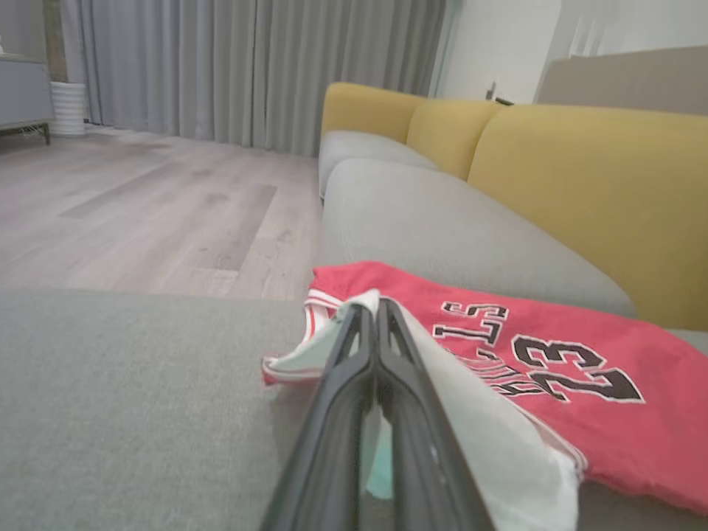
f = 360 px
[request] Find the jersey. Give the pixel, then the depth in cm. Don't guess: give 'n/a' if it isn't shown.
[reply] (602, 383), 26.9 cm
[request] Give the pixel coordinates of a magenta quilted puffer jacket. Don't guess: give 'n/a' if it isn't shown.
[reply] n/a
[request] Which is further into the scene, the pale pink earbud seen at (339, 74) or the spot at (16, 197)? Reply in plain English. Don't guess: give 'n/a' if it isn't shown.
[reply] n/a
